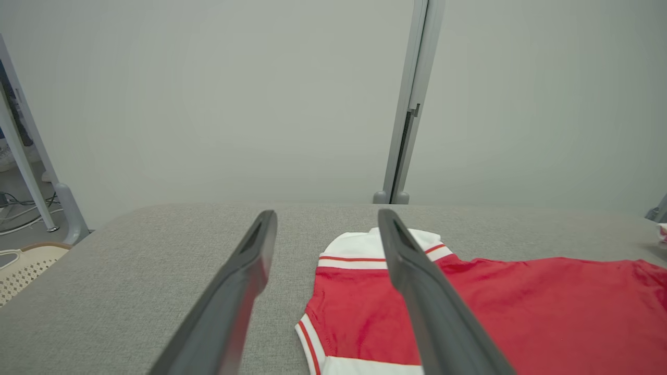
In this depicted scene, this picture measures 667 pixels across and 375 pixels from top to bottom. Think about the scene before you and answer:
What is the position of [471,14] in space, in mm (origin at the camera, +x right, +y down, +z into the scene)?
(327, -445, 596)

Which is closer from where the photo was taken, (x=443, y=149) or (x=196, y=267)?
(x=196, y=267)

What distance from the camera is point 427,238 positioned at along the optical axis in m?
0.324

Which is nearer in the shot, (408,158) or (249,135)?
(249,135)

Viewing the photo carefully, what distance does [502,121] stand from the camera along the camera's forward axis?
722mm

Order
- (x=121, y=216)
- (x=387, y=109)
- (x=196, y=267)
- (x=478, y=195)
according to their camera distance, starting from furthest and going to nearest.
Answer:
(x=478, y=195) > (x=387, y=109) > (x=121, y=216) > (x=196, y=267)

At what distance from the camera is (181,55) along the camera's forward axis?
0.606 meters

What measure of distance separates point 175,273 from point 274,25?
58.4 centimetres

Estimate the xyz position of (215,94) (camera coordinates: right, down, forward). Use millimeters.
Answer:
(-313, -270, 652)

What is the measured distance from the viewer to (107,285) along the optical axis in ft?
0.877

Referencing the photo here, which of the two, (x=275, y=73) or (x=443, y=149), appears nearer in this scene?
(x=275, y=73)

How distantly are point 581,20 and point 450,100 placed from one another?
1.222ft

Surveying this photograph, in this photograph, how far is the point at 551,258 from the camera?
0.333 metres

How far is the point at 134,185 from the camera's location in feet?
2.472

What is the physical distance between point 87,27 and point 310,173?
647mm

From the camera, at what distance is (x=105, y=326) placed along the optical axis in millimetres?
223

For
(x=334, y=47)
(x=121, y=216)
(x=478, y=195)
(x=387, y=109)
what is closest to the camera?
(x=121, y=216)

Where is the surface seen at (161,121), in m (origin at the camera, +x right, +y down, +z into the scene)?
(-0.473, -0.209, 0.673)

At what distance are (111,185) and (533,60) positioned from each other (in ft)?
4.116

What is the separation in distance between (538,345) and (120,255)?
0.472 metres

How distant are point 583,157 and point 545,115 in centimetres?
22.5

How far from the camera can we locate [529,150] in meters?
0.766

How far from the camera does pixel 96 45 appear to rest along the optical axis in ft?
1.897
